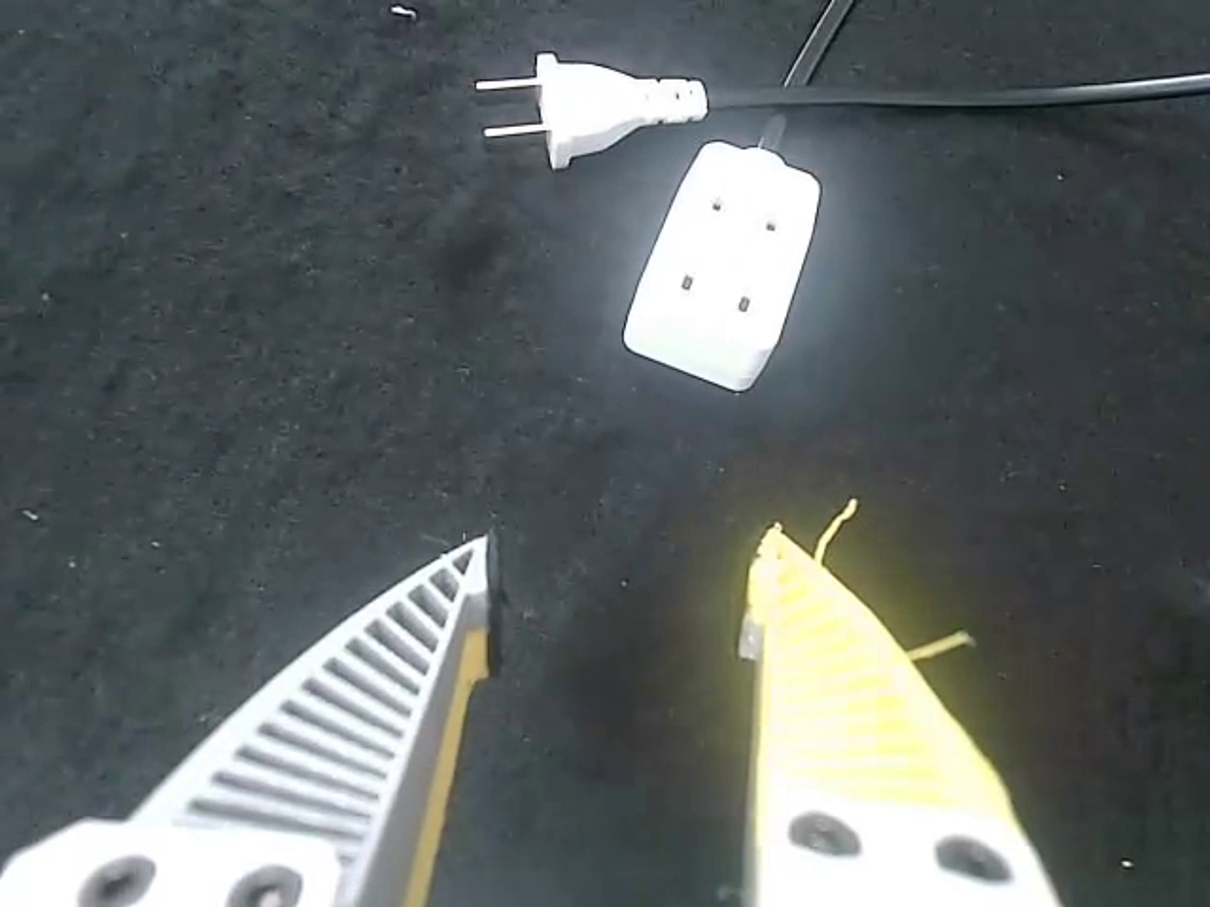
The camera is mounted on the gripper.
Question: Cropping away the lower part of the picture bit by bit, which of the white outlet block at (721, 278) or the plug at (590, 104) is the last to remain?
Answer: the plug

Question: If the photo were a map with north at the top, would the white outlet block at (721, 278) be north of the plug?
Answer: no

